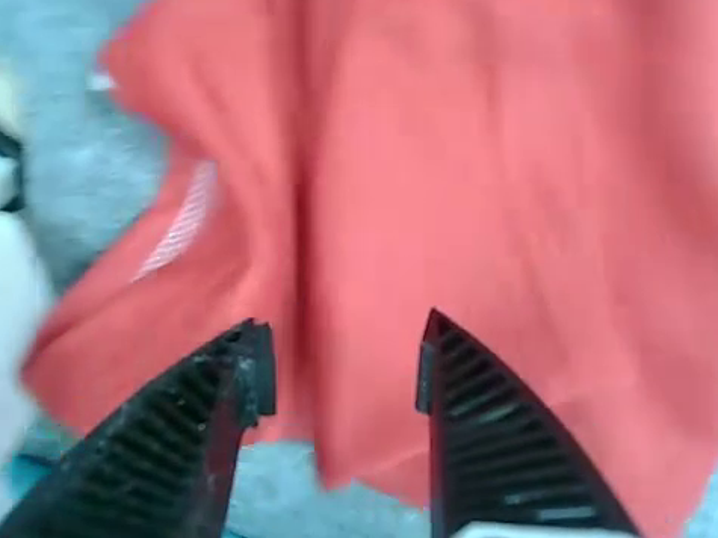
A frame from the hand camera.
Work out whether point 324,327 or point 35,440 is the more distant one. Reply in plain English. Between point 324,327 and point 35,440, the object deeper in the scene is point 35,440.
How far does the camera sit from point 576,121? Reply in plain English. Seen from the camera, point 576,121 lies at a depth of 177 mm.
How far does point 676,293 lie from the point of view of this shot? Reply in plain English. The distance between the lens and point 676,293 is 196 mm.
